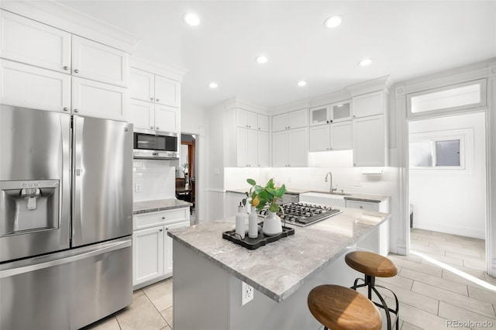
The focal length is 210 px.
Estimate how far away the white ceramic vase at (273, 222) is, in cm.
141.7
